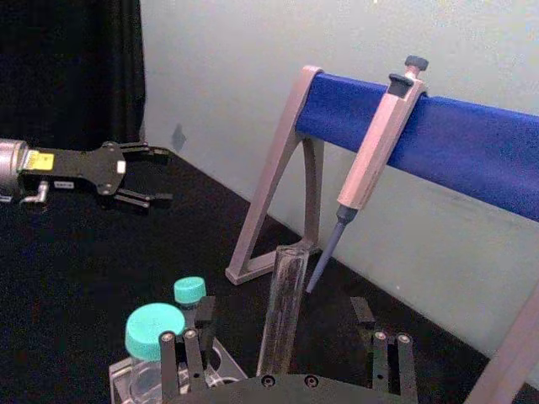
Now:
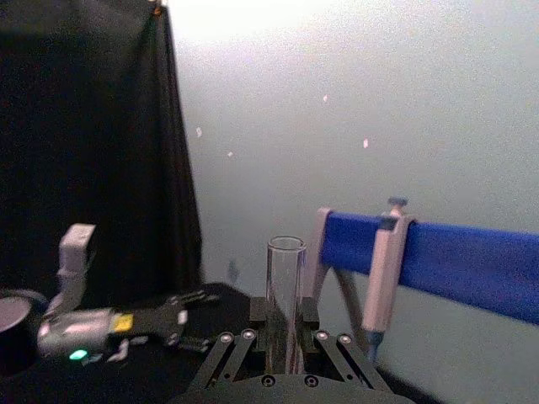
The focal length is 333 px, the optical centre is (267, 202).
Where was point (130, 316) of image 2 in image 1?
[51, 155]
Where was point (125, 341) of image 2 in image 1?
[45, 183]
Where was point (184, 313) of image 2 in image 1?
[122, 164]
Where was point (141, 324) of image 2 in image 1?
[65, 167]
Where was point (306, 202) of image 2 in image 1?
[280, 66]
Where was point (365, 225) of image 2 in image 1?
[361, 92]
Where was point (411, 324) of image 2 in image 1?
[367, 212]
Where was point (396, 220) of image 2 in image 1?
[410, 85]
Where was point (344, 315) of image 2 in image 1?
[297, 196]
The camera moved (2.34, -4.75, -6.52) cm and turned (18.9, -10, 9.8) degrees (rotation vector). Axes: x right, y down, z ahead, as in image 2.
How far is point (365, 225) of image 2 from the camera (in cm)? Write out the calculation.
Match in image 1: (361, 92)
Lens distortion: small
Without the rotation = (361, 92) rotated by (-18.9, 10, -9.8) degrees = (409, 183)
Shift in x = 409 − 365 = 44 px
Pixels from centre = 409 − 267 = 142 px
Depth = (focal length × move right − pixels from centre × move ahead) / shift = (333 × 2.34 − 142 × (-6.52)) / 44 = (779.22 − (-925.84)) / 44 = 1705.06 / 44 = 38.8 cm
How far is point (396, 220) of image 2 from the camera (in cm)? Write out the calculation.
Match in image 1: (410, 85)
Lens distortion: small
Without the rotation = (410, 85) rotated by (-18.9, 10, -9.8) degrees = (458, 167)
Shift in x = 458 − 396 = 62 px
Pixels from centre = 458 − 267 = 191 px
Depth = (focal length × move right − pixels from centre × move ahead) / shift = (333 × 2.34 − 191 × (-6.52)) / 62 = (779.22 − (-1245.32)) / 62 = 2024.54 / 62 = 32.7 cm
